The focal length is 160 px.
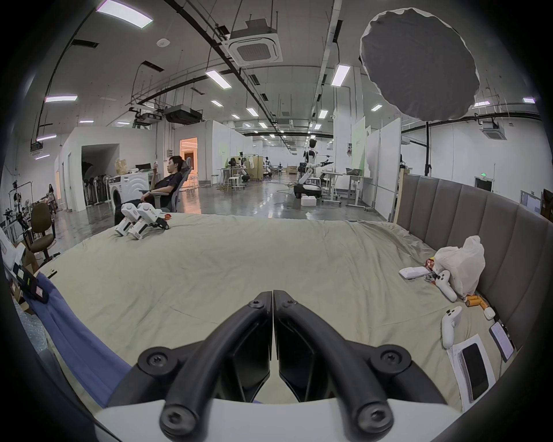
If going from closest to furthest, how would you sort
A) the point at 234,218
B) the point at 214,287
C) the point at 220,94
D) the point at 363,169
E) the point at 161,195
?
the point at 214,287 → the point at 234,218 → the point at 161,195 → the point at 363,169 → the point at 220,94

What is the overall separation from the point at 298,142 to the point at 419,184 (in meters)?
6.73

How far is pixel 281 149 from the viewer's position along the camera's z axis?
6.79 metres

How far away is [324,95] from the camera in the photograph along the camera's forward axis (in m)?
5.20

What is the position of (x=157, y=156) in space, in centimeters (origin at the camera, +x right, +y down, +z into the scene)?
(-543.4, -294.8, 580.9)

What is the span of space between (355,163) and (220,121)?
634.9 centimetres

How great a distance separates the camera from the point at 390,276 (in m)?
0.44

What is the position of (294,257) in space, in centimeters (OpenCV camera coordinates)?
(6.6, 13.1, 58.9)

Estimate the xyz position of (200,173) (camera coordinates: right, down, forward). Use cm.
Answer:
(-334.8, -209.8, 648.2)

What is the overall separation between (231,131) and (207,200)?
4389 mm

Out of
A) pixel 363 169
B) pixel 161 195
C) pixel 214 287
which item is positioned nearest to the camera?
pixel 214 287

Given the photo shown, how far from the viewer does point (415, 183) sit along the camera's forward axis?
0.72 meters

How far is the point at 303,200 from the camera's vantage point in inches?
134.84

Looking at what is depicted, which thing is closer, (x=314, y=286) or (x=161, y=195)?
(x=314, y=286)

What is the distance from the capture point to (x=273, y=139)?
6.71 metres

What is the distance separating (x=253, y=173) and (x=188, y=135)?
3610 mm

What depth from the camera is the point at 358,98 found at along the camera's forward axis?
4.43 meters

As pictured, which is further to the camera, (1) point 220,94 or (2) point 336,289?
(1) point 220,94

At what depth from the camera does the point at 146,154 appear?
536.5cm

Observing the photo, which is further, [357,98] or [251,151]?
[251,151]

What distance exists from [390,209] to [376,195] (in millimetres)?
810

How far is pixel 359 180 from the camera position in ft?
11.57

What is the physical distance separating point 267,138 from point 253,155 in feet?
3.46
